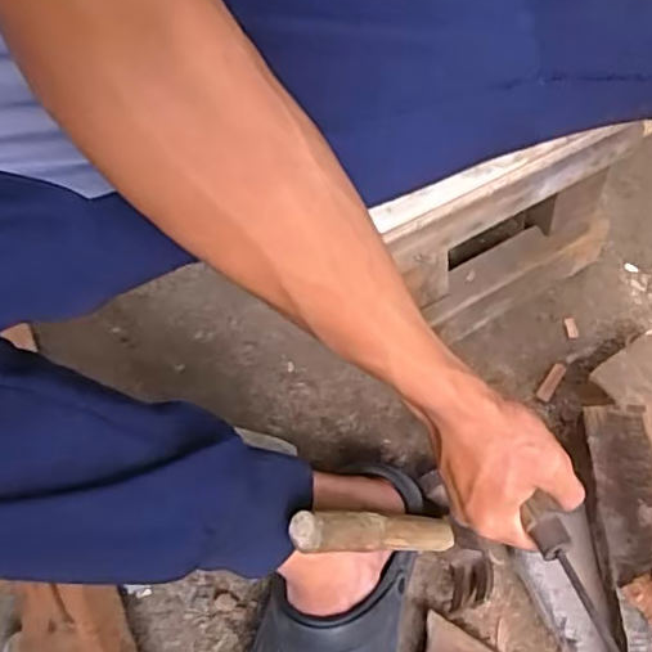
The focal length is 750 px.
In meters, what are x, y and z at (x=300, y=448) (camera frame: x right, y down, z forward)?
(-0.021, 0.117, 0.713)

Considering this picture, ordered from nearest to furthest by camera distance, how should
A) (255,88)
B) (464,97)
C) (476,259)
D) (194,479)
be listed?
1. (255,88)
2. (464,97)
3. (194,479)
4. (476,259)

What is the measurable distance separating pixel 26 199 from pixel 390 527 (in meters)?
0.31

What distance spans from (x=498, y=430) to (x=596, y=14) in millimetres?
226

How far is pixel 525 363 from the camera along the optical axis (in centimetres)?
71.4

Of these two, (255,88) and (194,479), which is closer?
(255,88)

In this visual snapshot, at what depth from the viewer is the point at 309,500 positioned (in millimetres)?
529

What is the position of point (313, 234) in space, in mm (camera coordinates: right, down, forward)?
(-3, -39, 353)

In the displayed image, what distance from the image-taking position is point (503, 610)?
608 mm

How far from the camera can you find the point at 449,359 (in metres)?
0.42

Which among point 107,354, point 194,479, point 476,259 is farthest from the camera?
point 107,354

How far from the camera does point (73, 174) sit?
35.9 cm

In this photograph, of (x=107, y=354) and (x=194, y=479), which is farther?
(x=107, y=354)

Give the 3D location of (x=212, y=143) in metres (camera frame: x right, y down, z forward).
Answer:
(-0.041, -0.069, 0.320)

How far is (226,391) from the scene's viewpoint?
0.74m

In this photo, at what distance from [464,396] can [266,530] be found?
6.72 inches

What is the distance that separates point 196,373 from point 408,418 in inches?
8.04

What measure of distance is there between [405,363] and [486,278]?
30.8 cm

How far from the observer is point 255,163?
33.2cm

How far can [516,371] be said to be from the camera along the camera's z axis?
0.71 m

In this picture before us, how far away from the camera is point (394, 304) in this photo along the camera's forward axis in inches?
15.46

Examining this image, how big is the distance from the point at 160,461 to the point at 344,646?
0.681 feet

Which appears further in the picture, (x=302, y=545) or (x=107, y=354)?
(x=107, y=354)
